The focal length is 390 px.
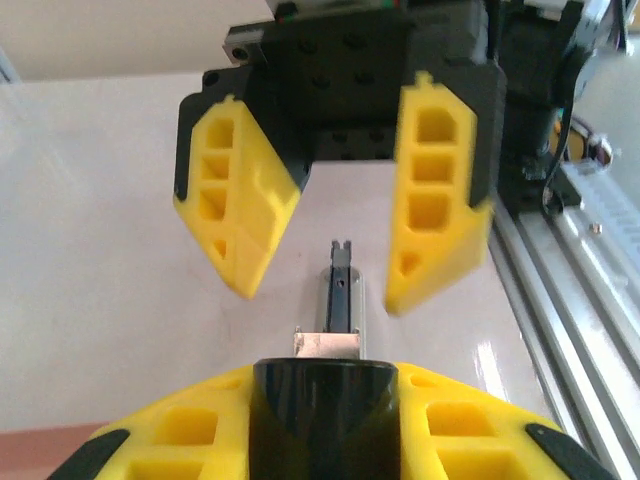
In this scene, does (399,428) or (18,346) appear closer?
(399,428)

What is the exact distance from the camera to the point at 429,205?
0.108 meters

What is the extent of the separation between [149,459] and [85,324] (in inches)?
11.93

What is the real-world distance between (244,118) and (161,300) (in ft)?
0.789

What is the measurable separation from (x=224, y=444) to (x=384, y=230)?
31.7 centimetres

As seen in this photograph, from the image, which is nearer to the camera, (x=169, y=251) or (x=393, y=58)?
(x=393, y=58)

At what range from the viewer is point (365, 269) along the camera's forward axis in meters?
0.336

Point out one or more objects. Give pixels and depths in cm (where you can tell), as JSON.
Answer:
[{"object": "black end cap", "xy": [322, 410], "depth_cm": 6.6}, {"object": "rail", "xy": [340, 295]}]

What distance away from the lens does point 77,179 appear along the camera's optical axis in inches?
17.64

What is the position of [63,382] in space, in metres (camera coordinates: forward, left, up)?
(0.279, 0.185, -0.103)

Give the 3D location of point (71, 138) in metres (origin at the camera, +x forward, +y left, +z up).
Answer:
(0.512, 0.327, 0.133)

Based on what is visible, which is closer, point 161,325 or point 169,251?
point 161,325

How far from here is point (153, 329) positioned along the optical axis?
0.305 metres

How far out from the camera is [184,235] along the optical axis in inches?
14.79

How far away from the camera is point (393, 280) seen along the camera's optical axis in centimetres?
10.7

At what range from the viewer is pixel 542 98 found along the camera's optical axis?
34.5 centimetres

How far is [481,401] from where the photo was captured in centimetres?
7.2

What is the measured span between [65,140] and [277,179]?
489 millimetres
